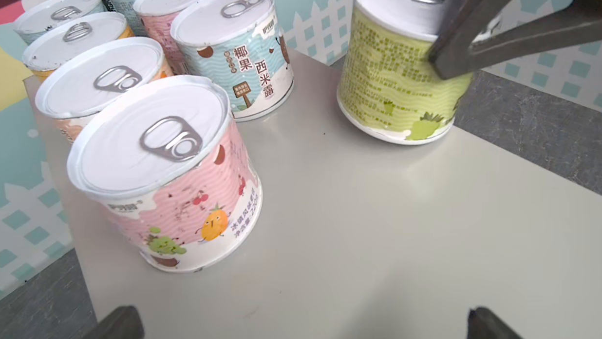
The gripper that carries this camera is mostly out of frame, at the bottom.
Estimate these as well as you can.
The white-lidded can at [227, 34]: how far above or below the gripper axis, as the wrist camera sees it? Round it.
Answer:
Up 5 cm.
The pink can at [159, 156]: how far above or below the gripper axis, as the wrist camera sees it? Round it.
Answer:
Up 2 cm.
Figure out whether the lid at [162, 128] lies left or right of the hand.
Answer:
Left.
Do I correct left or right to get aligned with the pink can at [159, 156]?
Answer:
Left.
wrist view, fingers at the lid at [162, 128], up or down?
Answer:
Up.
